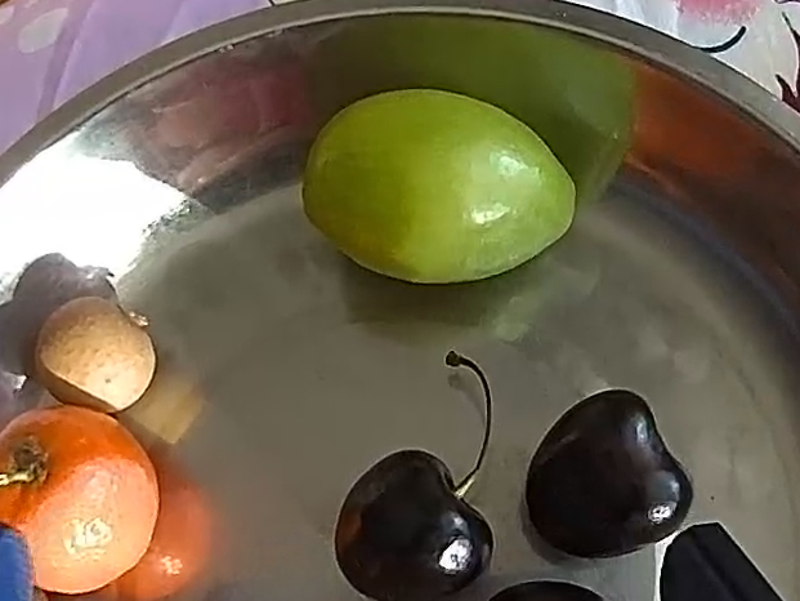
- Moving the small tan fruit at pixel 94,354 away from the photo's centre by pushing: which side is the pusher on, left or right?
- right
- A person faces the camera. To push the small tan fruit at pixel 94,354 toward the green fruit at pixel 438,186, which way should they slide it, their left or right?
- left
